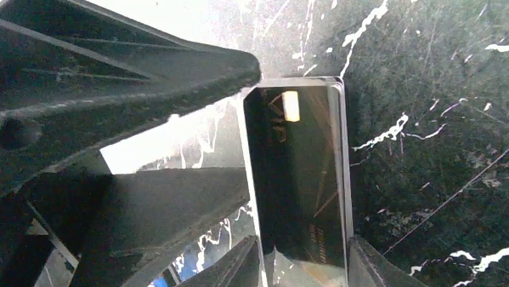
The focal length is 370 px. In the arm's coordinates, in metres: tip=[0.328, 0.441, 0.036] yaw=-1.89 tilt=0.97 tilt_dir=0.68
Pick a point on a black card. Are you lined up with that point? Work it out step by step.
Black card: pixel (295, 163)
Spot straight below the gripper: (326, 230)
Offset right in the image: about -0.014 m
Offset up in the image: about 0.027 m
Image right, in the arm's axes = (cos(yaw), sin(yaw)) = (cos(-1.89), sin(-1.89)) = (-0.314, -0.949)
Image up, in the arm's axes = (-sin(yaw), cos(yaw)) = (0.949, -0.314)
Move = offset right * image right + offset up * image up = -0.014 * (-0.314, -0.949) + 0.027 * (0.949, -0.314) = (0.030, 0.005) m
Target = tip + move = (0.328, 0.441) + (0.030, 0.005) = (0.358, 0.446) m
Length of the move = sqrt(0.030^2 + 0.005^2) = 0.030 m
Lined up (within 0.02 m)? 0.030 >= 0.02, so no
